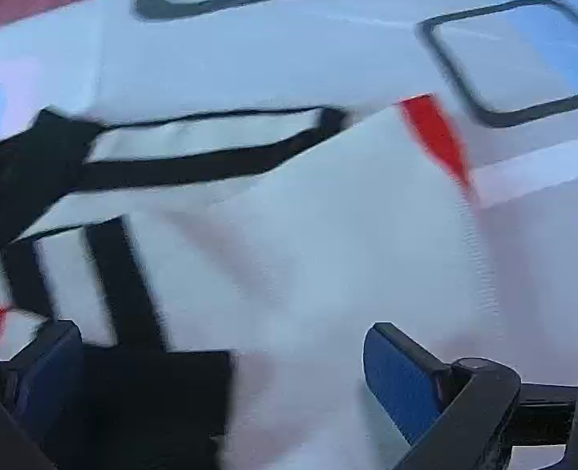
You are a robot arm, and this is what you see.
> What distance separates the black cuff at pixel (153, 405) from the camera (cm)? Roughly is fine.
18 cm
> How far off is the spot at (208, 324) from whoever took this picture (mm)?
203 mm
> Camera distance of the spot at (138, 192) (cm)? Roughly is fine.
26 cm
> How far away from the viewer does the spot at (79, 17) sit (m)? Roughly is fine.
0.41 m
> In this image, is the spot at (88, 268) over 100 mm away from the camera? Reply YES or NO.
YES
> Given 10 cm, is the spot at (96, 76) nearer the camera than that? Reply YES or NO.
NO
